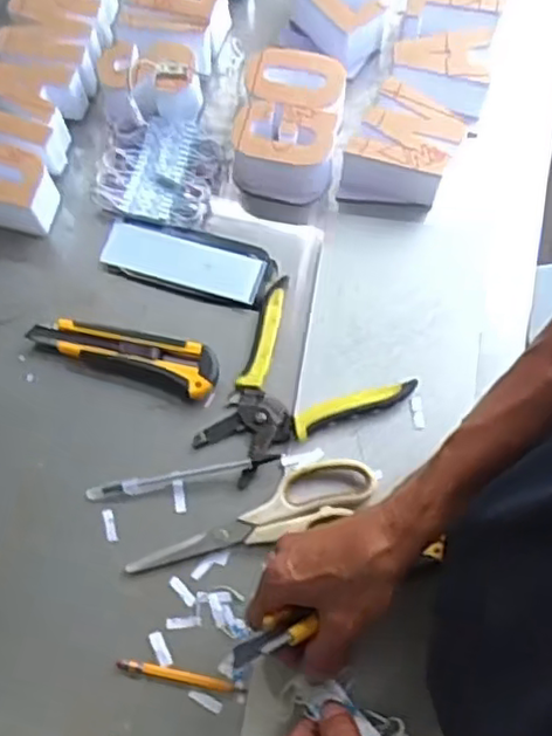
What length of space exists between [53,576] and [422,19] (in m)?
0.559

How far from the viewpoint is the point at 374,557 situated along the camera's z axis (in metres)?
0.430

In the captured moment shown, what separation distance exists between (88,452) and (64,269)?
16.0 centimetres

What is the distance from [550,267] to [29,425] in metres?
1.155

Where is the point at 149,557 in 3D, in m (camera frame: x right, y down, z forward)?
(-0.094, 0.141, 0.540)

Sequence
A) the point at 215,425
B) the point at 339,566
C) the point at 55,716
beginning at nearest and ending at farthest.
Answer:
the point at 339,566, the point at 55,716, the point at 215,425

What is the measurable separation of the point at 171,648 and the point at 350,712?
135 millimetres

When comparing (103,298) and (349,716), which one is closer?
(349,716)

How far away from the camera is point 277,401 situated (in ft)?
1.907

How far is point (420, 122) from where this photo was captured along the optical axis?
0.635 m

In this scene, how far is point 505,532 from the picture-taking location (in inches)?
14.78

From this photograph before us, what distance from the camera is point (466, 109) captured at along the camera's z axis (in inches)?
26.34

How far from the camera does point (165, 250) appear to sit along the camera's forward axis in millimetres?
637

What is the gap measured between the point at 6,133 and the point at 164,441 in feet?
0.961

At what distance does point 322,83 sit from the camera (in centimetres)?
66.3

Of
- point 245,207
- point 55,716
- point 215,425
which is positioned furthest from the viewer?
point 245,207

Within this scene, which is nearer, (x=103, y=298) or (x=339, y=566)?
(x=339, y=566)

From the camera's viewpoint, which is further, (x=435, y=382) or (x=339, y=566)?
(x=435, y=382)

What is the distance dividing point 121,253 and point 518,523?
407 mm

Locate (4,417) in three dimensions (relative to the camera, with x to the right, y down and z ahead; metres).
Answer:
(-0.219, 0.041, 0.597)

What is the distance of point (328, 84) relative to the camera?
2.179 ft

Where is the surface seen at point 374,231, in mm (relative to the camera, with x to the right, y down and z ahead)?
(84, -114, 645)

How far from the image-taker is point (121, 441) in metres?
0.587
